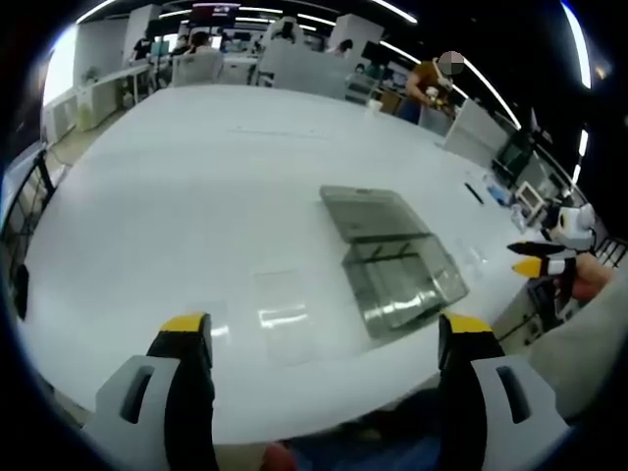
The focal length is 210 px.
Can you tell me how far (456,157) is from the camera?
102.5 cm

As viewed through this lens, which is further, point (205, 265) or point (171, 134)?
point (171, 134)

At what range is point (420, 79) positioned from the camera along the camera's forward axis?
1251 millimetres

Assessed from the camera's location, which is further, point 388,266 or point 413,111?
point 413,111

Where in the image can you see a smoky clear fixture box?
[404,282]

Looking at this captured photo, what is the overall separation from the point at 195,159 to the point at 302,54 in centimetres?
103.6

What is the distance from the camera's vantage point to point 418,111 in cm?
132.1

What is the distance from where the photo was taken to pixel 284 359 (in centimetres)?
17.5

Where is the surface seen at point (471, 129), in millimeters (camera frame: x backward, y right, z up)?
(-940, 920, 613)

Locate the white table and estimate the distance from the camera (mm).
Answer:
[196, 177], 309 mm

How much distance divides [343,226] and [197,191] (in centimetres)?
23.6

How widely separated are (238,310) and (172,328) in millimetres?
131

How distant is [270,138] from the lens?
1.514ft

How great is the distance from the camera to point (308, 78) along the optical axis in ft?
3.315

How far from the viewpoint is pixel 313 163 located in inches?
17.02

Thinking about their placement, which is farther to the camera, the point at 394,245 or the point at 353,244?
the point at 394,245

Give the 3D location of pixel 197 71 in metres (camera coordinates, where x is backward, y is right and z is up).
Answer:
(-1.258, -1.169, 1.464)

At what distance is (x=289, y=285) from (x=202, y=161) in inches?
11.60

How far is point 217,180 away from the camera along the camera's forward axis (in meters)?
0.318
